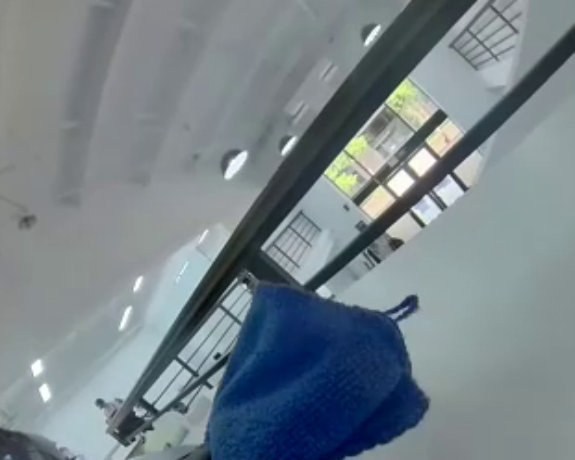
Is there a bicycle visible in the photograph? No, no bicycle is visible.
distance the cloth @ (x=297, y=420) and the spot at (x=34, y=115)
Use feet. 13.2 feet
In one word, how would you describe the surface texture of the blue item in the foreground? Fuzzy
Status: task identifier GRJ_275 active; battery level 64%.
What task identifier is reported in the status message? GRJ_275
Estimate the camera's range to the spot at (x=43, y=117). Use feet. 8.7 feet
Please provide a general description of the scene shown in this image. The tilted view shows the interior of a bright building with white walls, a pale ceiling with lights, and dark metal railings. A blue cloth with a small loop is in the foreground. Large windows in the background reveal green foliage outside.
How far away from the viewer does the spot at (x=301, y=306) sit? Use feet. 0.3 feet
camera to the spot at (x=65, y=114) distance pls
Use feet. 9.6 feet
